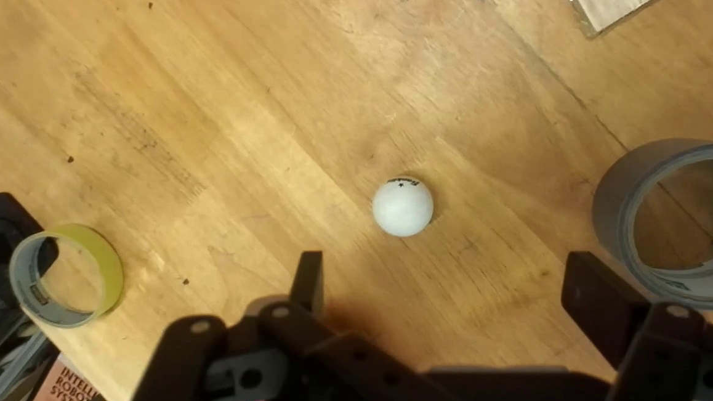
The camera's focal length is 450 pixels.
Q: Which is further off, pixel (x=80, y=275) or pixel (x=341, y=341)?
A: pixel (x=80, y=275)
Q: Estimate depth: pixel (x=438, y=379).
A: 4 inches
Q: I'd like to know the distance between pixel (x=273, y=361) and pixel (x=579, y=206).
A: 10 inches
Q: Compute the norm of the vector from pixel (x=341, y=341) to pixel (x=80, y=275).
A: 15 inches
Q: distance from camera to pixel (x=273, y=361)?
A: 4 inches
